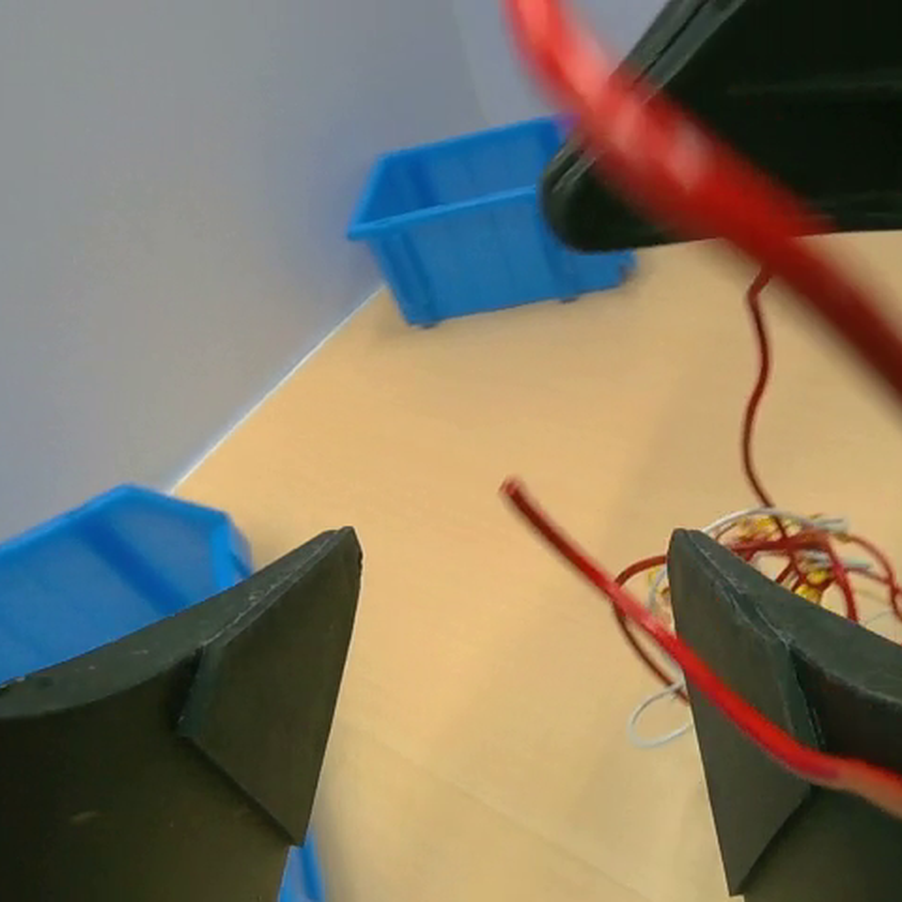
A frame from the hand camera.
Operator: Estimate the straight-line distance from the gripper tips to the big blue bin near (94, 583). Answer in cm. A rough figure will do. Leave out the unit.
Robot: 44
